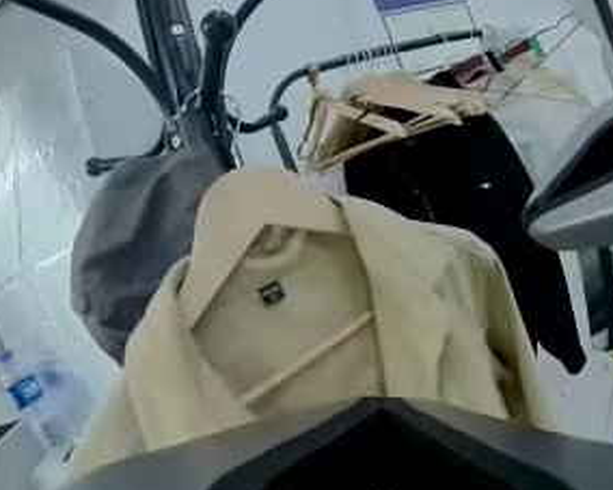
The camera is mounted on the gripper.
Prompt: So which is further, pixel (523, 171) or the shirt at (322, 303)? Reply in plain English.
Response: The more distant is pixel (523, 171).

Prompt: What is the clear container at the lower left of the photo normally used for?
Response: It is a bottle normally used for holding drinking water.

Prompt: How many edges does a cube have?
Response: Twelve edges

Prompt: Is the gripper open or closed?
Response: It can't be told for sure, because only parts of the dark shapes at the photo's edges are visible.

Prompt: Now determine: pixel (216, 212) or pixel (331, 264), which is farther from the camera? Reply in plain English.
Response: Pixel (331, 264) is more distant.

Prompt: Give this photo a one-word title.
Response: Clothes

